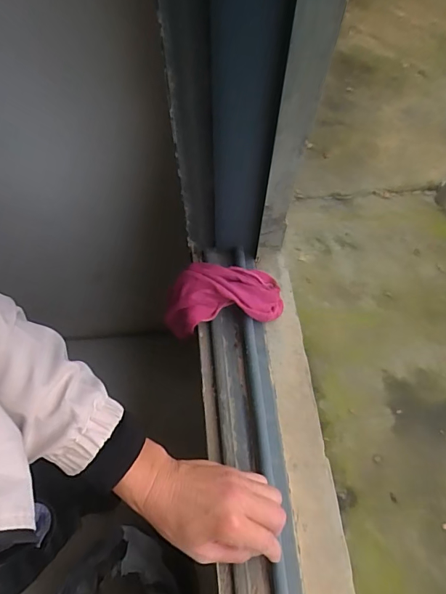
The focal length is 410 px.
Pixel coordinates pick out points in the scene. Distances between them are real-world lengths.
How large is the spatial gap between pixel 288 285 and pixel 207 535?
13.06 inches

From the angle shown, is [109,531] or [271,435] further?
[109,531]

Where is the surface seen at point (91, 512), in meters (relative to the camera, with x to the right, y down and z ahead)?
(-0.340, 0.559, 1.064)

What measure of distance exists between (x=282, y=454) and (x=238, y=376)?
101 millimetres

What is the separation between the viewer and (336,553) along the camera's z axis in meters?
0.436

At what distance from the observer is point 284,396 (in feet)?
1.665

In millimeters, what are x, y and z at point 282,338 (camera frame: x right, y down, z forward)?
(78, 55, 539)

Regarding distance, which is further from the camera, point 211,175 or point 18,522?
point 211,175

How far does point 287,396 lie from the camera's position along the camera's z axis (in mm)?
509

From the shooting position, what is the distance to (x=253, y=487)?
0.390 metres

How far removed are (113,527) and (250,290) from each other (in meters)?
0.876

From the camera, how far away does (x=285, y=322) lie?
1.808 ft

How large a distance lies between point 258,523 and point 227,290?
0.805ft

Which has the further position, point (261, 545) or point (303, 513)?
point (303, 513)

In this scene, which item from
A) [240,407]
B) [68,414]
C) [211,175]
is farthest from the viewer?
[240,407]

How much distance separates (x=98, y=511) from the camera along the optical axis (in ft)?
3.499

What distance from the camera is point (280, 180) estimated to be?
47.0 centimetres

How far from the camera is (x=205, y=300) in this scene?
491 millimetres

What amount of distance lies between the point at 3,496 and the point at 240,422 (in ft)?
0.906

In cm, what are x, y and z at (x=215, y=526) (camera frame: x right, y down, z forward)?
(-0.7, 19.8, 35.4)

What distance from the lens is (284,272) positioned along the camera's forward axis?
0.574 m

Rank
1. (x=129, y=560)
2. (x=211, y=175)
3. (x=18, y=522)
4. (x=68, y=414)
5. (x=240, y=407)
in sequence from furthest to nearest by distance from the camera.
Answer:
1. (x=129, y=560)
2. (x=240, y=407)
3. (x=211, y=175)
4. (x=68, y=414)
5. (x=18, y=522)

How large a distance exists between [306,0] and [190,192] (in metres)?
0.197
